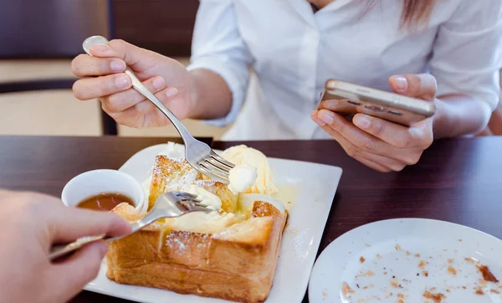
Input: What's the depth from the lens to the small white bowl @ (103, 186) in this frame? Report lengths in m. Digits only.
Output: 0.674
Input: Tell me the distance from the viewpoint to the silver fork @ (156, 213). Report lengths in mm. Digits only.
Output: 577
